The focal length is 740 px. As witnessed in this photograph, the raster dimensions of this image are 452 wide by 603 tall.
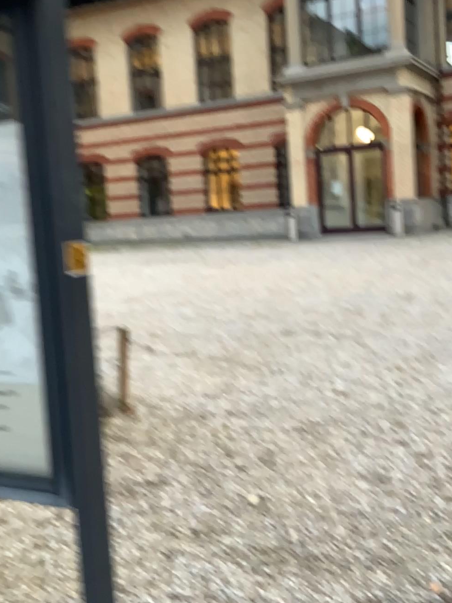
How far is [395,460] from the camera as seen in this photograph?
13.2 ft

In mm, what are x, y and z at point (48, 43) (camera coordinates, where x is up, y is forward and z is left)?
(550, 1555, 380)

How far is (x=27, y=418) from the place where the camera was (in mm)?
1721

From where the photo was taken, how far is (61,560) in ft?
10.4

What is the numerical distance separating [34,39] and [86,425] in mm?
830

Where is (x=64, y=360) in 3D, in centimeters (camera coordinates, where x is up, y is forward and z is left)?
(-13, 162, 35)

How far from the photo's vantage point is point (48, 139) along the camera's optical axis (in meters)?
1.56

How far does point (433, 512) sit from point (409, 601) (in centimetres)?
75

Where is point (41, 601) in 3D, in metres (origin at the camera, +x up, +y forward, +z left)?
(-1.11, 2.86, 0.69)

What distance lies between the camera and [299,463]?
404cm

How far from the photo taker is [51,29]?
1561 millimetres

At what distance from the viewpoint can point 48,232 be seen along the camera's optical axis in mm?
1603

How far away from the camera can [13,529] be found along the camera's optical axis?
3480 mm

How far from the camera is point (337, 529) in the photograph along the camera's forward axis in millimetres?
3300
